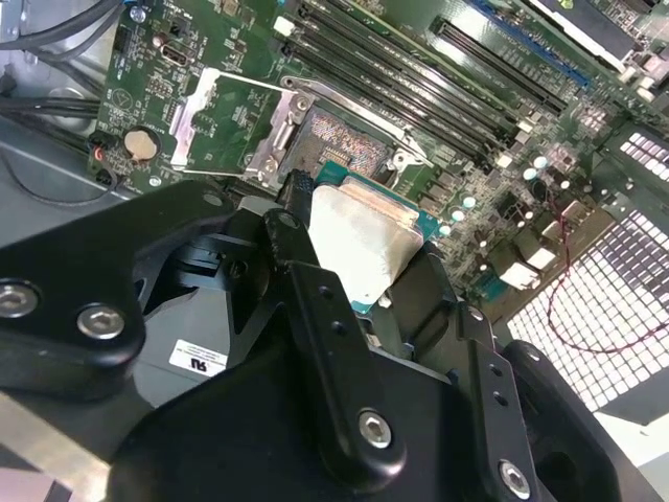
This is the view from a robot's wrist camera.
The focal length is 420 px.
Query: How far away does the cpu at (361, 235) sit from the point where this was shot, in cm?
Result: 14.2 centimeters.
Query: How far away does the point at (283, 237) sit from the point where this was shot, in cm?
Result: 10.3 centimeters.
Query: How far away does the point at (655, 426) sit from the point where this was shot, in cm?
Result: 17.8 centimeters.
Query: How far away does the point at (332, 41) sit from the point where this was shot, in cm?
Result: 22.7 centimeters.
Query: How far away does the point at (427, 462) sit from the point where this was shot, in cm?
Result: 6.9 centimeters.
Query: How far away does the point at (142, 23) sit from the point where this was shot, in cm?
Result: 22.7 centimeters.
